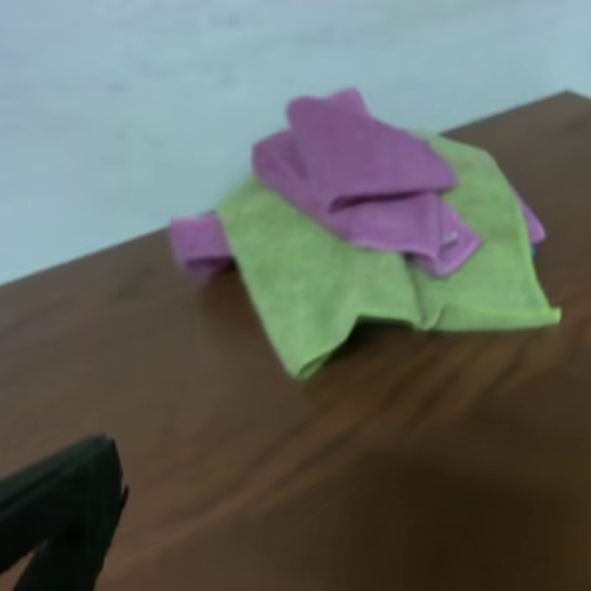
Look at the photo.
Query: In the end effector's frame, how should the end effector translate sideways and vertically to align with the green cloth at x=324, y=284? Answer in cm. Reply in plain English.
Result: Move 3.7cm left and 7.4cm down.
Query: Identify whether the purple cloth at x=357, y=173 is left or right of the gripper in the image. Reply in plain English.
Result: My answer: left.
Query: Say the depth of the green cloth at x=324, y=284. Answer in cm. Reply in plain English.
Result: The depth is 36.1cm.
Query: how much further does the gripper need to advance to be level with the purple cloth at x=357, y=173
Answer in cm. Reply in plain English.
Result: 29.8cm in the pointing direction.
